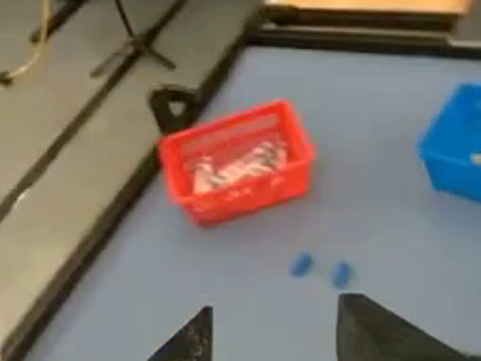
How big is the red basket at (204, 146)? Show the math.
Actual span ≈ 15.6 cm
Edge pixels: (168, 187), (308, 141)
Apparent span = √((308 − 168)² + (187 − 141)²) = 147 px
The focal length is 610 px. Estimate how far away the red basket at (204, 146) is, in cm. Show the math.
Distance = focal length × actual span / apparent span = 610 × 15.6 / 147 = 64.7 cm
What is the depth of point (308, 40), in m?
0.847
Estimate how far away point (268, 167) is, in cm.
69.6
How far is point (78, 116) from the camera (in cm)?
243.6
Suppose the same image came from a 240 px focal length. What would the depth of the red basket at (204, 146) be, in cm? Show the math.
Distance = focal length × actual span / apparent span = 240 × 15.6 / 147 = 25.5 cm
